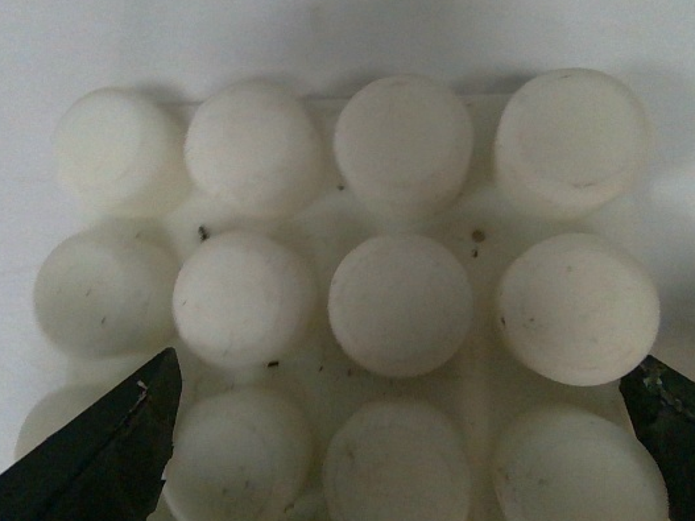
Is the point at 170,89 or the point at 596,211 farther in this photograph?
the point at 170,89

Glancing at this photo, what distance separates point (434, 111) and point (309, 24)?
0.160ft

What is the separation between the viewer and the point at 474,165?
0.343 ft

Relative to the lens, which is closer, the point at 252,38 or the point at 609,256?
the point at 609,256

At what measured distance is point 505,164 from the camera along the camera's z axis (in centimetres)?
9.1

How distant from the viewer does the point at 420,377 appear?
103 millimetres

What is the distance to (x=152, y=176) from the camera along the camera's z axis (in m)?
0.105

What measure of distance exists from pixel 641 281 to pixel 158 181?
0.090m

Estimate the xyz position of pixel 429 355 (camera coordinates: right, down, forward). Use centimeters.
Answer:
(1.4, 1.6, 8.9)

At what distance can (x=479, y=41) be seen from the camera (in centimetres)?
11.5

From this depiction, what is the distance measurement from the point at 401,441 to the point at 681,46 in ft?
0.320

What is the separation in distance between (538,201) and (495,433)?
4.4 cm

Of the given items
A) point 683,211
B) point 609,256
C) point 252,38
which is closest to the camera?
point 609,256

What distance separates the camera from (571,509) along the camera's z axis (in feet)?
0.264

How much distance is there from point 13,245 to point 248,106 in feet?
0.248

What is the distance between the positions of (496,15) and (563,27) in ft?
0.048

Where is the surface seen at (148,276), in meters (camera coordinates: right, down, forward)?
(-0.040, 0.003, 0.104)

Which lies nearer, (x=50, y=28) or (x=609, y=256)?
(x=609, y=256)

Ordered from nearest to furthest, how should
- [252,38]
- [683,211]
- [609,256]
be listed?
1. [609,256]
2. [683,211]
3. [252,38]

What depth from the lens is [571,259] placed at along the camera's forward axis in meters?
0.084

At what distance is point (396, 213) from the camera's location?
0.101m

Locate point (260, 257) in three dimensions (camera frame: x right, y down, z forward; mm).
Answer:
(-16, -1, 96)

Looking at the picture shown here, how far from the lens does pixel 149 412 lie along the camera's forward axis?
0.088m
